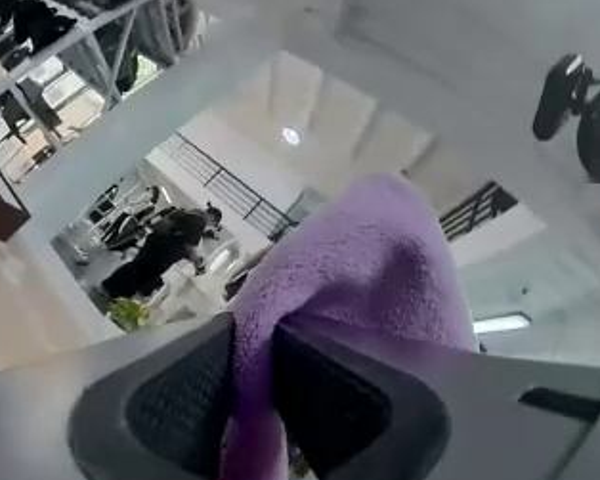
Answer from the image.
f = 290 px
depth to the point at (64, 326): 0.5 meters.
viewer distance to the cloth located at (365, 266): 0.1 meters.
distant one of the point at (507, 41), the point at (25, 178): The point at (507, 41).
